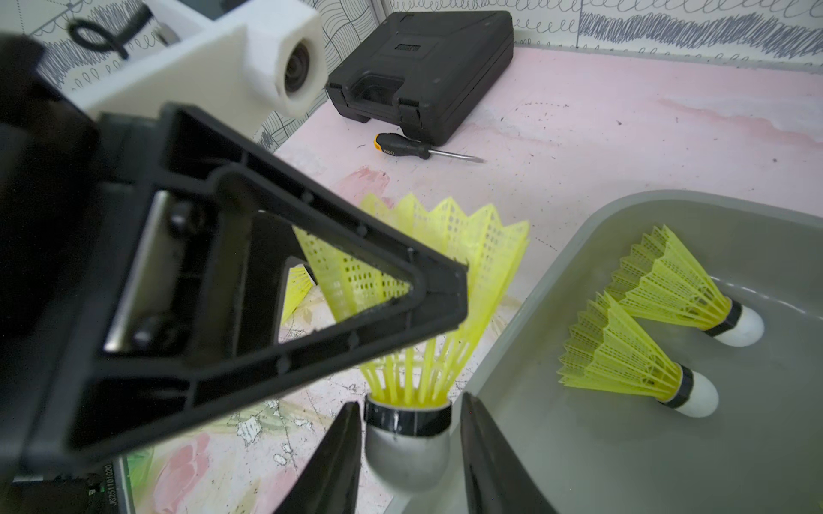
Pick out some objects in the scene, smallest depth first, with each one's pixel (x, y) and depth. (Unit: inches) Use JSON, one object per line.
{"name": "black plastic tool case", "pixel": [422, 74], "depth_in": 14.4}
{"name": "black screwdriver", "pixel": [395, 144], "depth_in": 15.3}

